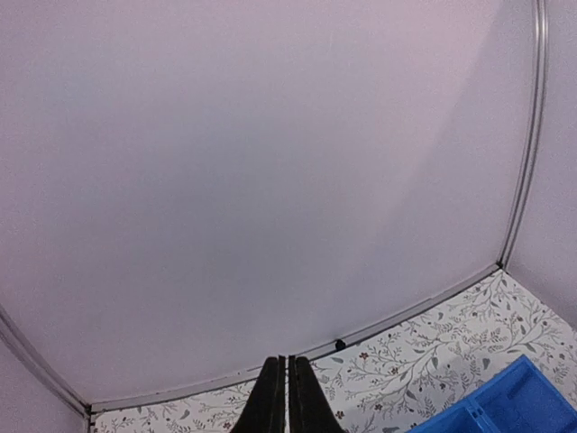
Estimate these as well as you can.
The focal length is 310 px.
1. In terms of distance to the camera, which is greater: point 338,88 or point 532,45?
point 532,45
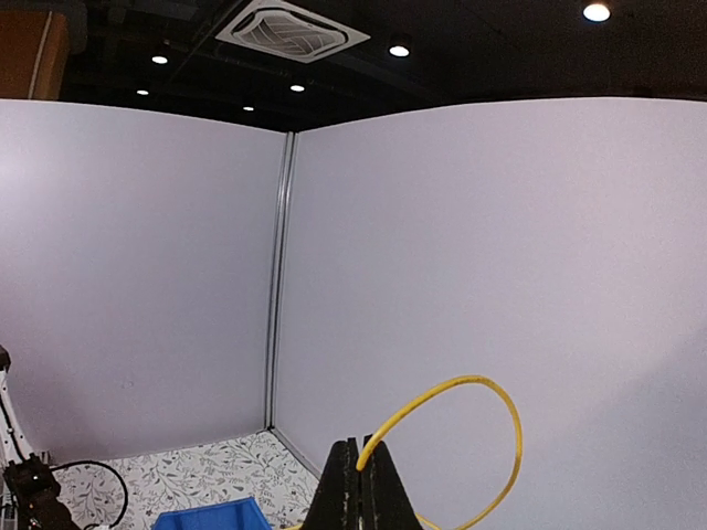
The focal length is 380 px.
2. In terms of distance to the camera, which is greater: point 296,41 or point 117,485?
point 296,41
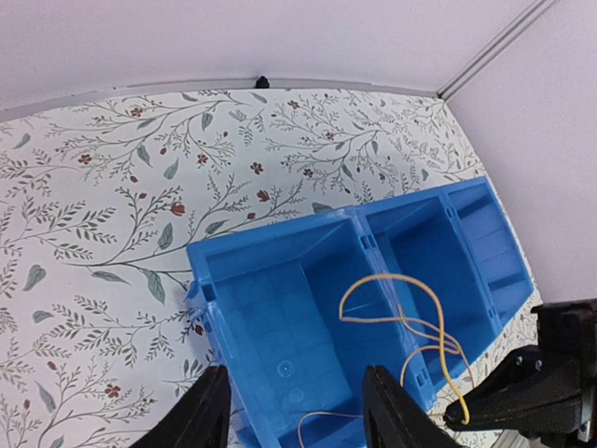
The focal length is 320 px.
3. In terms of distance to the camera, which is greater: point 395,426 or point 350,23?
point 350,23
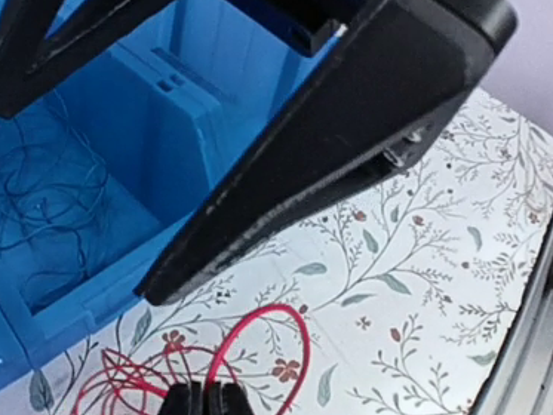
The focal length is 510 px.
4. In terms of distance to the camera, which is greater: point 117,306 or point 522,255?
point 522,255
